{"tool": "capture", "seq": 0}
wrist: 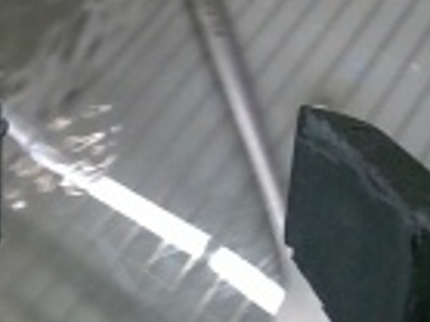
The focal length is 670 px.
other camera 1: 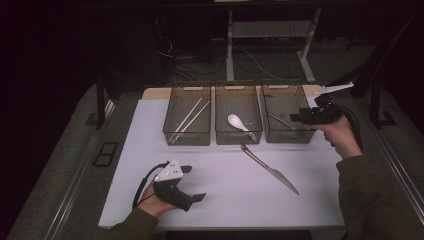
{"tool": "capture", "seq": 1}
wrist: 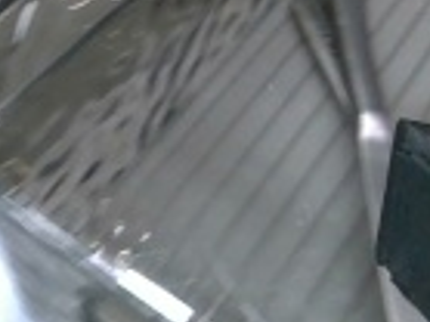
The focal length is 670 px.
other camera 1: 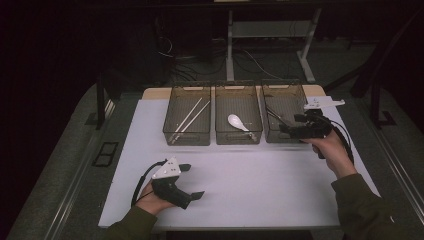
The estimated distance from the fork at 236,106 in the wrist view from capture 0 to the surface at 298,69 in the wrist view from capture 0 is 3 cm.
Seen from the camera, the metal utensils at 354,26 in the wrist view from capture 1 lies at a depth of 27 cm.
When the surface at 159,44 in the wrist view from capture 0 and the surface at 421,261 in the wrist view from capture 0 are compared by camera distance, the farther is the surface at 159,44 in the wrist view from capture 0.
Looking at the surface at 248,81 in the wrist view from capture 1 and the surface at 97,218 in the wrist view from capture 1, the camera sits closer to the surface at 97,218 in the wrist view from capture 1.
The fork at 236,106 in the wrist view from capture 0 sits 24 cm from the camera.
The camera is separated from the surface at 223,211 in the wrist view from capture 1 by 22 cm.
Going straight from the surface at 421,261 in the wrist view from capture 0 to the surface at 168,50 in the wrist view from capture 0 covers 19 cm.
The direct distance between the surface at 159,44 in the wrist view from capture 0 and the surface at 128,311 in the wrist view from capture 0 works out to 10 cm.
